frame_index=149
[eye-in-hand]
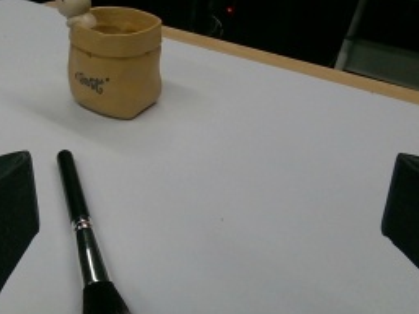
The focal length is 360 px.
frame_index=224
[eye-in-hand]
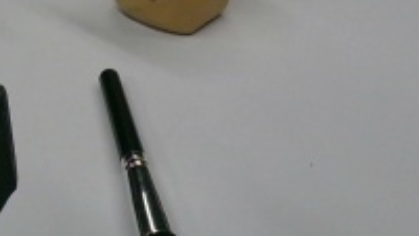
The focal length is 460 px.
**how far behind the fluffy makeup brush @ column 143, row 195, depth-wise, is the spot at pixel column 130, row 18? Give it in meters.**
roughly 0.137 m

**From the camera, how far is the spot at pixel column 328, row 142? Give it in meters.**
roughly 0.237 m

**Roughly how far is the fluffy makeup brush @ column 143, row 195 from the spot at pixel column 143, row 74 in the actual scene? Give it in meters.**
roughly 0.102 m

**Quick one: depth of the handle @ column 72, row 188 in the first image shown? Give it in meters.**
roughly 0.217 m

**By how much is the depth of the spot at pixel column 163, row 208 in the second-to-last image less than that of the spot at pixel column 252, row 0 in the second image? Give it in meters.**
0.133 m

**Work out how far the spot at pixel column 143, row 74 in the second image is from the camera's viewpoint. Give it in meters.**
roughly 0.273 m

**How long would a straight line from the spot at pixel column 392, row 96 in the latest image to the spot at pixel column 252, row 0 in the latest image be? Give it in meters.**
roughly 0.139 m

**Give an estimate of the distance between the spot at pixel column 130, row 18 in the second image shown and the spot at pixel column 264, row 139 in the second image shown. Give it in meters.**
roughly 0.150 m

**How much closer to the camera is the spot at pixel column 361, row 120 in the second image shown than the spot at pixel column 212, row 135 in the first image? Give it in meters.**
0.046 m

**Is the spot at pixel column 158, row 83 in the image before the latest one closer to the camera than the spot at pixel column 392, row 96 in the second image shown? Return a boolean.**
false

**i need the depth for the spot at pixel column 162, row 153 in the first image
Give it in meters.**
roughly 0.272 m

